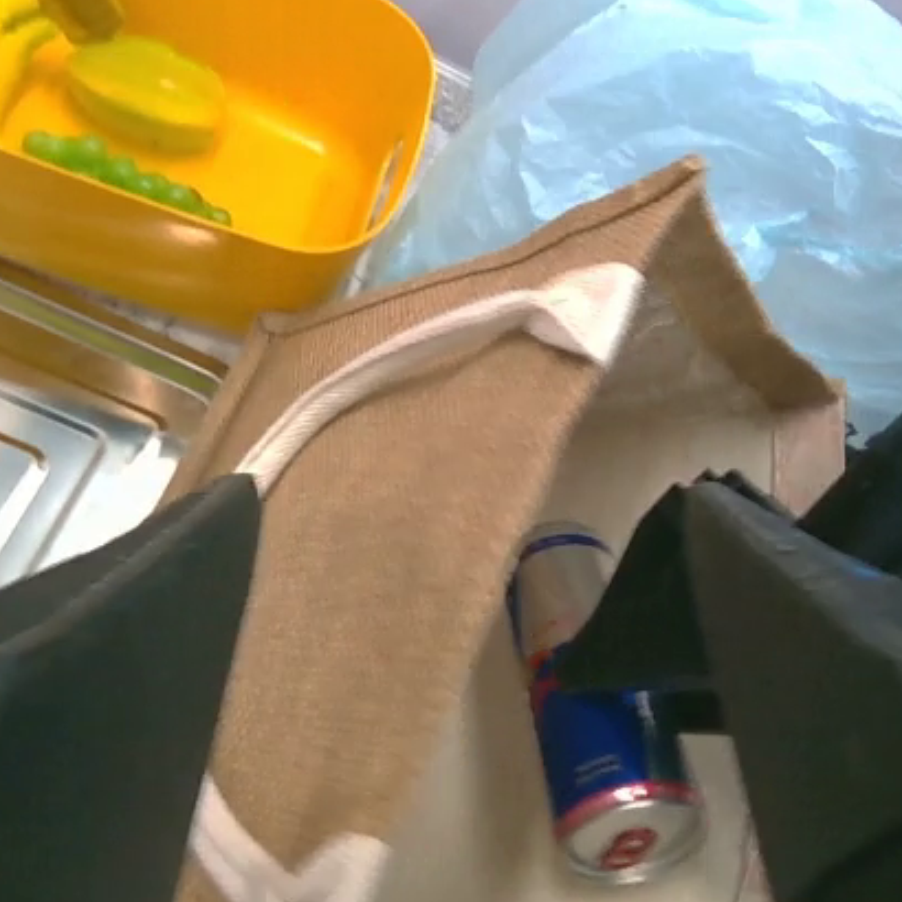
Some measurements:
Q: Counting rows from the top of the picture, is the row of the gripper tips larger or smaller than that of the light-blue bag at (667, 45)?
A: Larger.
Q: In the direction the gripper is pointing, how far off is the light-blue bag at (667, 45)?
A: Approximately 30.9 cm.
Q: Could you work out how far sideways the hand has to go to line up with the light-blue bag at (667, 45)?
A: 9.0 cm to the right.
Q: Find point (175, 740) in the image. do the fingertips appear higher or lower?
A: Higher.
